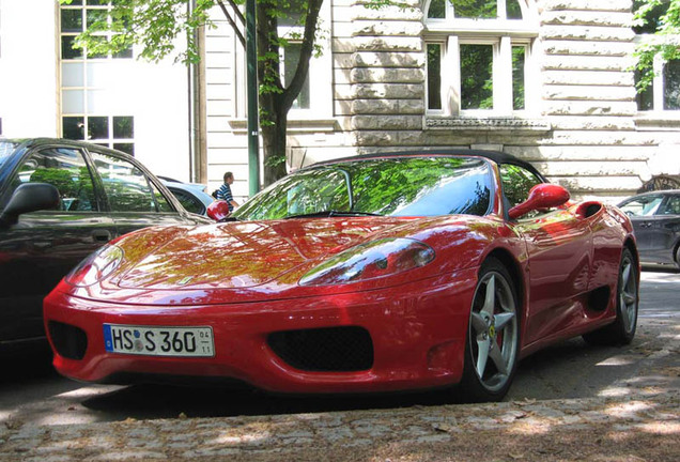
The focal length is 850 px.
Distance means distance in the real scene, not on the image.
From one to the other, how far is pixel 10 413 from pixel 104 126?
1747cm

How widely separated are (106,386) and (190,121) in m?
16.3

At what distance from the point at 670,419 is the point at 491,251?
120 centimetres

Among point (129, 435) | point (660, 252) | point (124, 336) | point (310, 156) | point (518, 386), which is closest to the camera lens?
point (129, 435)

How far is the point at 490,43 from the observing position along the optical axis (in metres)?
22.9

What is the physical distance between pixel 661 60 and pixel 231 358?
873 inches

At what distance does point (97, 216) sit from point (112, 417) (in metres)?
1.88

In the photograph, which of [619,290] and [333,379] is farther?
[619,290]

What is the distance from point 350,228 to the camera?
4.11 meters

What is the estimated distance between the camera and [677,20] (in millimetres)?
20625

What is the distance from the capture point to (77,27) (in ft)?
67.6

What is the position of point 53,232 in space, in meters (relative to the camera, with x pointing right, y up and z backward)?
(-1.64, -0.01, -4.85)

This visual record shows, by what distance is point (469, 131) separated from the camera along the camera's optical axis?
21312 mm

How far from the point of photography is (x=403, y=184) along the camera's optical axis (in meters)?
4.68

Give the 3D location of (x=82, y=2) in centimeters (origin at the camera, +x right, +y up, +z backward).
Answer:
(-619, 549, -2036)

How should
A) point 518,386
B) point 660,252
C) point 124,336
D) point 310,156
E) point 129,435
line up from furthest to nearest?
point 310,156 → point 660,252 → point 518,386 → point 124,336 → point 129,435

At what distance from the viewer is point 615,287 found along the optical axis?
5688mm

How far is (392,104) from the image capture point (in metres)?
20.5

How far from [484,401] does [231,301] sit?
1249 mm

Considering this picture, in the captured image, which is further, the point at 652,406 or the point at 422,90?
the point at 422,90

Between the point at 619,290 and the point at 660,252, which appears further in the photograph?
the point at 660,252

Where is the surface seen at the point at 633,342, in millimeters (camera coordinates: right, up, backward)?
(2107, -802, -6074)

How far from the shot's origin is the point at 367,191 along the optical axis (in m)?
4.69
